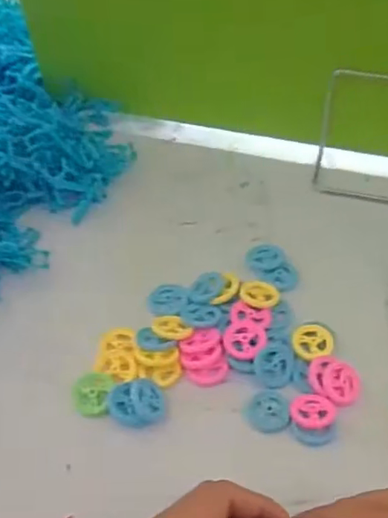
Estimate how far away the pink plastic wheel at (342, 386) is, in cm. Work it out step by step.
Endpoints: (342, 361), (342, 406)
Real size: about 3.1 cm
Apparent size = 406 - 361 = 45 px
Focal length: about 570 px
Distance from the camera = focal length * real size / apparent size = 570 * 3.1 / 45 = 39.3 cm
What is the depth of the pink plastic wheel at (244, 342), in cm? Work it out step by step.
Endpoints: (222, 341), (267, 341)
Real size: about 3.3 cm
Apparent size = 267 - 222 = 45 px
Distance from the camera = focal length * real size / apparent size = 570 * 3.3 / 45 = 41.8 cm
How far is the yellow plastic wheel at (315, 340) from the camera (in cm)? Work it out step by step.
Endpoints: (290, 342), (335, 342)
Real size: about 3.2 cm
Apparent size = 335 - 290 = 45 px
Distance from the camera = focal length * real size / apparent size = 570 * 3.2 / 45 = 40.5 cm
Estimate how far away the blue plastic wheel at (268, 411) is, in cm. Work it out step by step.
Endpoints: (245, 411), (289, 411)
Real size: about 3.0 cm
Apparent size = 289 - 245 = 44 px
Distance from the camera = focal length * real size / apparent size = 570 * 3.0 / 44 = 38.9 cm
